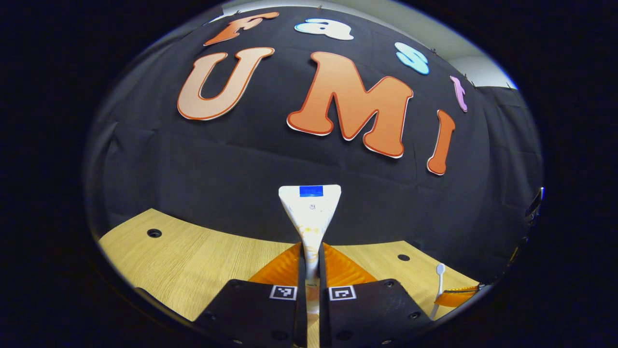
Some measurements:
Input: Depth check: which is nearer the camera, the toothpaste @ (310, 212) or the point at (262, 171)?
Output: The toothpaste @ (310, 212)
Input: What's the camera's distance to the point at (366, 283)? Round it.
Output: 6 cm
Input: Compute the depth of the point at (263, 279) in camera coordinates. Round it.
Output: 7 cm
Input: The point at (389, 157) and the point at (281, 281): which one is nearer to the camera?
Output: The point at (281, 281)
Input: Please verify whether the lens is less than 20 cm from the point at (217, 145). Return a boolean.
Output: False
